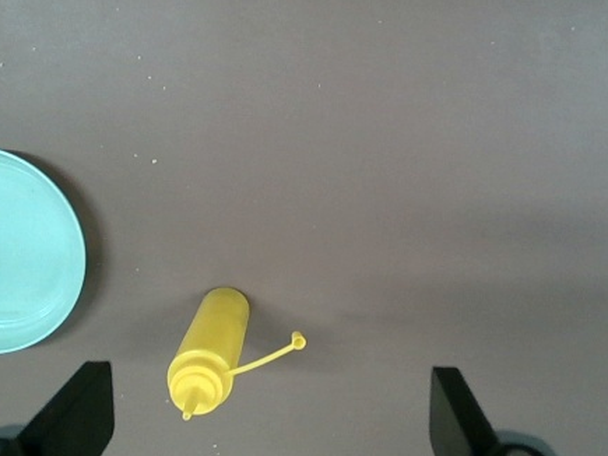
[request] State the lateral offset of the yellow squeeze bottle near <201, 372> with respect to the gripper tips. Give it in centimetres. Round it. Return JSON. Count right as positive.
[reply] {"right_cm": -6}
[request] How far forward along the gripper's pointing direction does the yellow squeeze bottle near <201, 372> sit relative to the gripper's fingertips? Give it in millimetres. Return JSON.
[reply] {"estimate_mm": 202}
